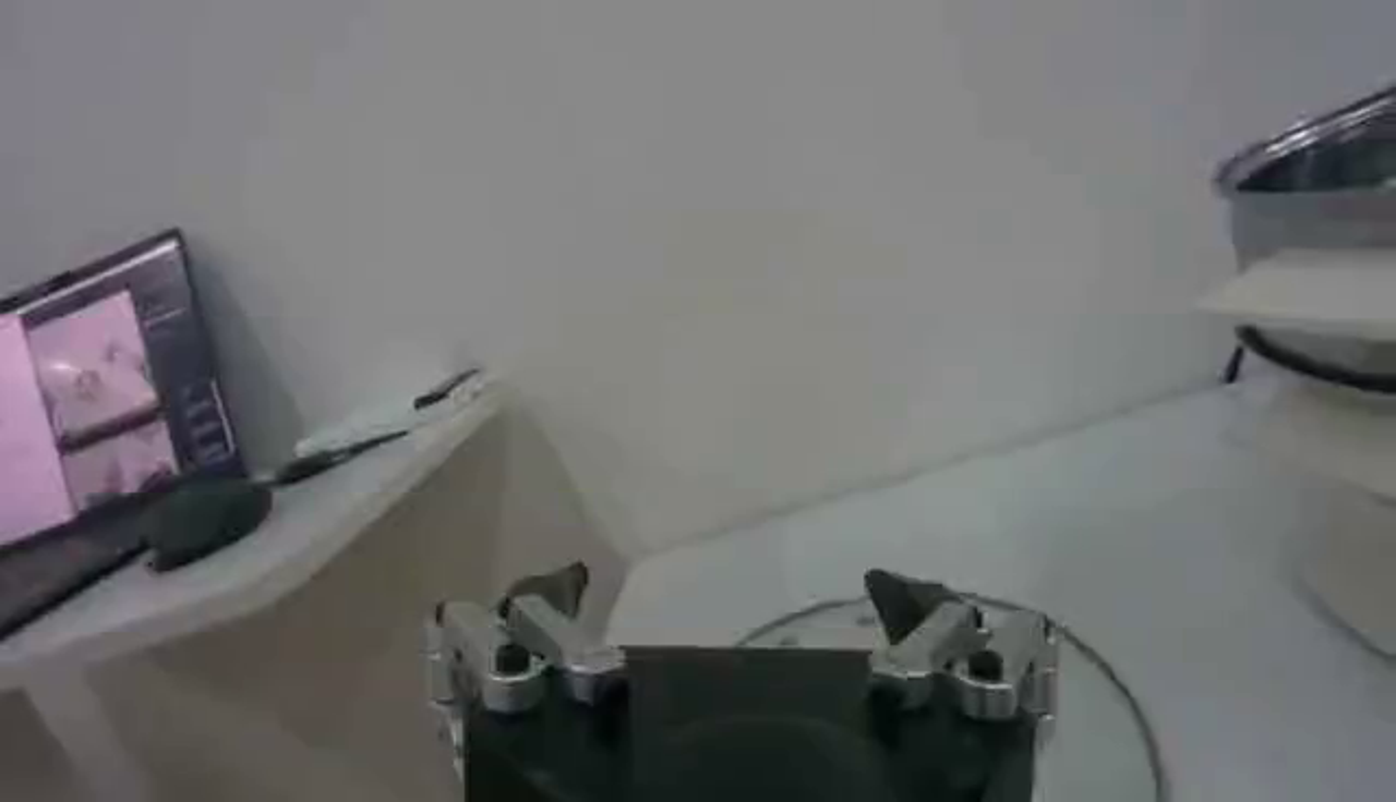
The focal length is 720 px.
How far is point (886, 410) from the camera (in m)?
0.651
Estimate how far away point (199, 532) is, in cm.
46.0
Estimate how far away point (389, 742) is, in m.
0.846
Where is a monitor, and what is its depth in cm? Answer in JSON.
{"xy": [114, 417], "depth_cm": 68.5}
